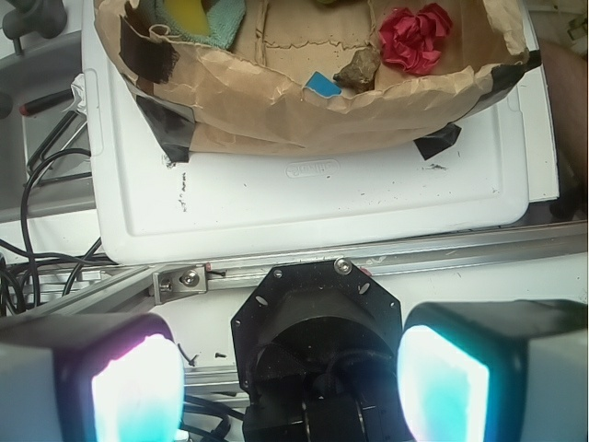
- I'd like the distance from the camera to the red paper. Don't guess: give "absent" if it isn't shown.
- 25.2 centimeters
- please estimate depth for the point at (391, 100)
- 16.9 centimeters
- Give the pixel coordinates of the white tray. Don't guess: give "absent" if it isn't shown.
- (322, 198)
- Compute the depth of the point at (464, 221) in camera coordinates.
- 28.8 centimeters
